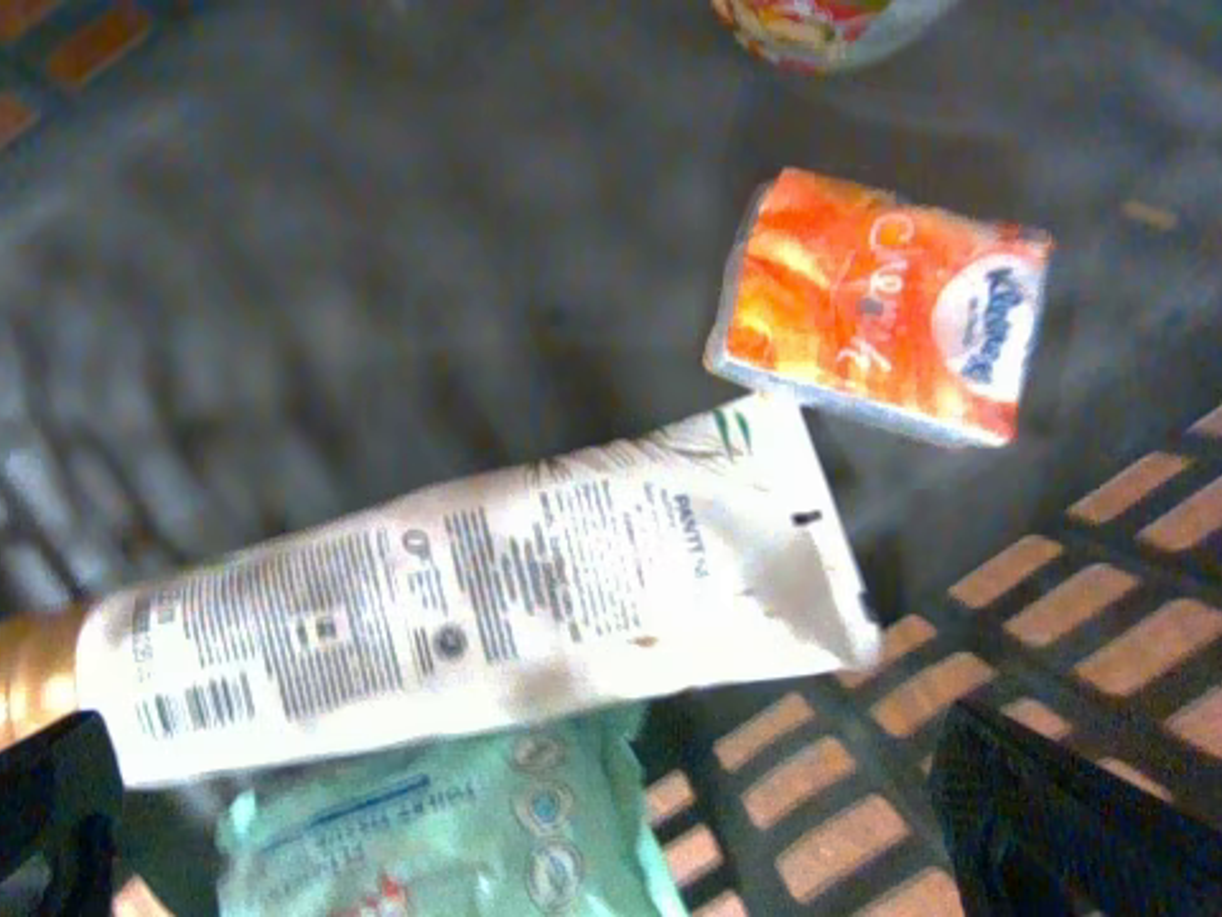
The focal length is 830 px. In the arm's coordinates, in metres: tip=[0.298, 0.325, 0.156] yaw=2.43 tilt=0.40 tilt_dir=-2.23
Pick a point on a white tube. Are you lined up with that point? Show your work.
White tube: at (627, 571)
Going straight down, the gripper lands at: (538, 583)
Gap right in the image ≈ 0.021 m
Gap up in the image ≈ 0.002 m
Image right, in the arm's axes = (cos(yaw), sin(yaw)) = (cos(2.43), sin(2.43)) = (-0.757, 0.653)
Image up, in the arm's axes = (-sin(yaw), cos(yaw)) = (-0.653, -0.757)
Move = gap right · image right + gap up · image up = 0.021 · (-0.757, 0.653) + 0.002 · (-0.653, -0.757) = (-0.017, 0.012) m
Goal = tip + move = (0.298, 0.325) + (-0.017, 0.012) = (0.281, 0.337) m
Distance to move = √((-0.017)² + 0.012²) = 0.021 m
Lined up (within 0.02 m)? 0.021 ≥ 0.02, so no
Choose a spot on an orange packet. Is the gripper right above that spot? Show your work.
Orange packet: at (882, 291)
Going straight down, the gripper lands at: (538, 583)
Gap right in the image ≈ 0.081 m
Gap up in the image ≈ 0.070 m
Image right, in the arm's axes = (cos(yaw), sin(yaw)) = (cos(2.43), sin(2.43)) = (-0.757, 0.653)
Image up, in the arm's axes = (-sin(yaw), cos(yaw)) = (-0.653, -0.757)
Move = gap right · image right + gap up · image up = 0.081 · (-0.757, 0.653) + 0.070 · (-0.653, -0.757) = (-0.107, 0.000) m
Goal = tip + move = (0.298, 0.325) + (-0.107, 0.000) = (0.191, 0.325) m
Distance to move = √((-0.107)² + 0.000²) = 0.107 m
Lined up (within 0.02 m)? 0.107 ≥ 0.02, so no
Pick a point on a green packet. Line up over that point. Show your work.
Green packet: at (487, 824)
Going straight down, the gripper lands at: (538, 583)
Gap right in the image ≈ -0.011 m
Gap up in the image ≈ -0.052 m
Image right, in the arm's axes = (cos(yaw), sin(yaw)) = (cos(2.43), sin(2.43)) = (-0.757, 0.653)
Image up, in the arm's axes = (-sin(yaw), cos(yaw)) = (-0.653, -0.757)
Move = gap right · image right + gap up · image up = -0.011 · (-0.757, 0.653) + (-0.052) · (-0.653, -0.757) = (0.042, 0.032) m
Goal = tip + move = (0.298, 0.325) + (0.042, 0.032) = (0.340, 0.357) m
Distance to move = √(0.042² + 0.032²) = 0.053 m
Already lined up (within 0.02 m)? 0.053 ≥ 0.02, so no
